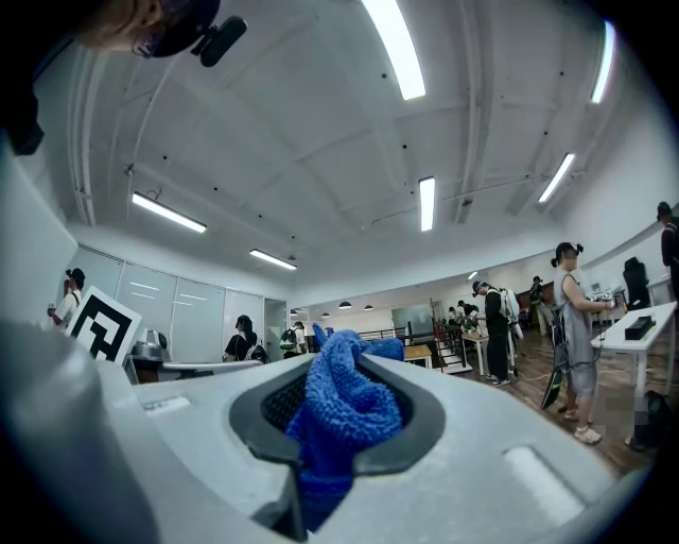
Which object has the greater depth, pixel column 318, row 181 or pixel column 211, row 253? pixel column 211, row 253
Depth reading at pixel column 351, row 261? 4.49 m
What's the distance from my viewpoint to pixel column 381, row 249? 4.19 m
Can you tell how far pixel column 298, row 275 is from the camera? 5.23 m
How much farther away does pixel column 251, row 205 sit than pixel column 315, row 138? 1.01 m
